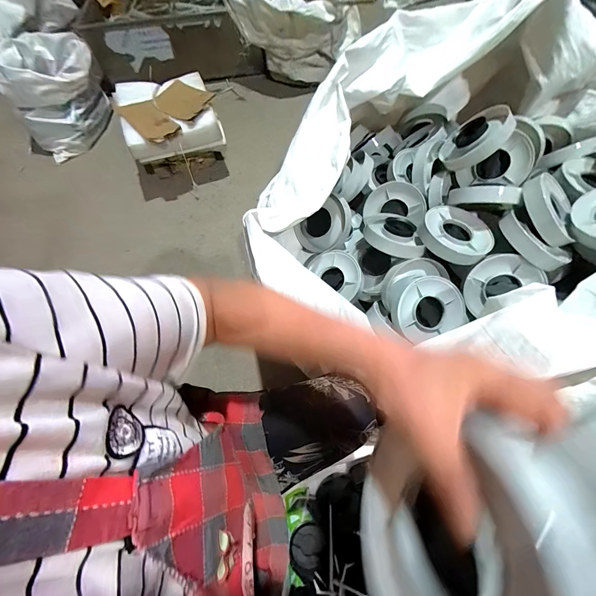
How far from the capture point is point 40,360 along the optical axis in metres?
0.146

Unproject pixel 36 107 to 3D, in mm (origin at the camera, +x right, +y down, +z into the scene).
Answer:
(-1116, -814, 1243)

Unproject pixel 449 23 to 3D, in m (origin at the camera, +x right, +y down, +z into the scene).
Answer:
(0.396, -0.717, 0.760)

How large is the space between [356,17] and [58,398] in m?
2.065

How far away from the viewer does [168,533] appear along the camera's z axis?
19.1 cm

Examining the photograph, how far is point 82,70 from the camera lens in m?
1.225

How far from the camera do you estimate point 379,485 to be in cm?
24.3

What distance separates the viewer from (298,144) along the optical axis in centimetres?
66.7

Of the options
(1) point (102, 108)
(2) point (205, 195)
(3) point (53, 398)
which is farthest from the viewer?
(1) point (102, 108)

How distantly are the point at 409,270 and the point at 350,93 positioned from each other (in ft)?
1.431

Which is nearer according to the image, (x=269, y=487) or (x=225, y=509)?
(x=225, y=509)

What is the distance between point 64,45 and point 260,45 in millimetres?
896

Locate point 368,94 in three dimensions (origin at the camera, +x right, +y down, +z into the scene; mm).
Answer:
(165, -473, 677)

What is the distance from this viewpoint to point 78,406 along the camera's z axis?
0.162m

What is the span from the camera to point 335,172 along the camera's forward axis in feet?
2.122

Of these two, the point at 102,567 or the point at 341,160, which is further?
the point at 341,160

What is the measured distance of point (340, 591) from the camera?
482mm

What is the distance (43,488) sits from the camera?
13.7 cm

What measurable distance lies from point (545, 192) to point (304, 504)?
0.807 metres

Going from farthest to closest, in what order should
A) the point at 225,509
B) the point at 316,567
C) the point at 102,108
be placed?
1. the point at 102,108
2. the point at 316,567
3. the point at 225,509

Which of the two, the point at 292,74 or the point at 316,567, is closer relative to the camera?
the point at 316,567

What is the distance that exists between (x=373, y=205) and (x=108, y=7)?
193.2 cm

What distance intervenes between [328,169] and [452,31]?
1.737 ft
